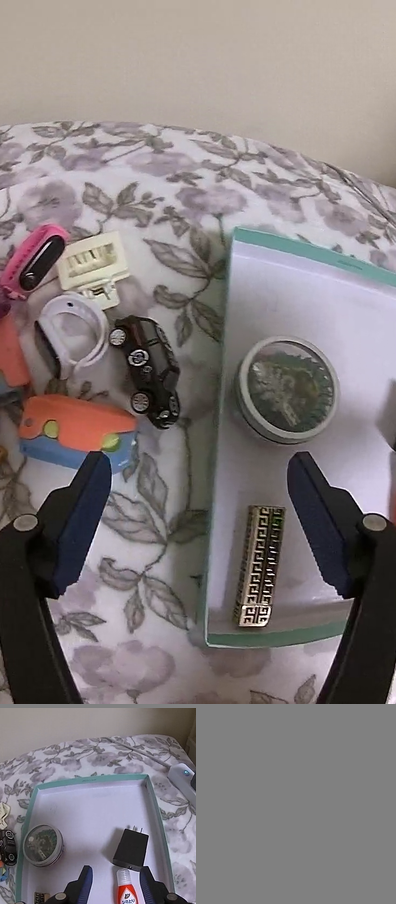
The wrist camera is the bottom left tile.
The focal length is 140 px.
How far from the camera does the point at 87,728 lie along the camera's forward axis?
424 mm

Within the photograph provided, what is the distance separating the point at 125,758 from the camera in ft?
1.143

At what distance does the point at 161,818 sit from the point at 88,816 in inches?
4.89

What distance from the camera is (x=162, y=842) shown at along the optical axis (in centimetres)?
19.6

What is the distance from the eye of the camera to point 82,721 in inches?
15.94

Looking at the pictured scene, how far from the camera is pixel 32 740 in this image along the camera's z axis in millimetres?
429

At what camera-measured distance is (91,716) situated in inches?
15.47

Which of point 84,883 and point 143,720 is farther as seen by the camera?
point 143,720

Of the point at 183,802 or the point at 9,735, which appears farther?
the point at 9,735

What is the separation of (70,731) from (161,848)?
1.414 feet

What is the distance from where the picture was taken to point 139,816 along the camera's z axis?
0.803 ft

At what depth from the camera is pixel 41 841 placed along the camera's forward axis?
0.683ft

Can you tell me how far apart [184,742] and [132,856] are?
50.8 centimetres

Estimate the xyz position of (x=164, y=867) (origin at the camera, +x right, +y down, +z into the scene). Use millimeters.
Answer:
(97, 88, 181)

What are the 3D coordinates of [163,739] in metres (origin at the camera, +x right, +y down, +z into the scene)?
(0.200, -0.224, 0.400)

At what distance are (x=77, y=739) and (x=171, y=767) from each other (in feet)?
0.994

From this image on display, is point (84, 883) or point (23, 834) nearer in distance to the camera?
point (84, 883)

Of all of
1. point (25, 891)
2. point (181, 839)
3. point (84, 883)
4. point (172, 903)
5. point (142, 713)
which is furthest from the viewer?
point (142, 713)

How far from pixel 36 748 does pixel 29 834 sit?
36.1 centimetres

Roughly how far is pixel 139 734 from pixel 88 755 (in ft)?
0.689

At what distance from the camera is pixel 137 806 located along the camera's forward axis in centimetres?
25.8

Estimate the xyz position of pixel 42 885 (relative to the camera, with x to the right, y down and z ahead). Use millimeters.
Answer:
(-94, 122, 193)

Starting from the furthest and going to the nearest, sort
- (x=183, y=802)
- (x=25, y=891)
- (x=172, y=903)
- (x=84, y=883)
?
(x=183, y=802), (x=25, y=891), (x=84, y=883), (x=172, y=903)
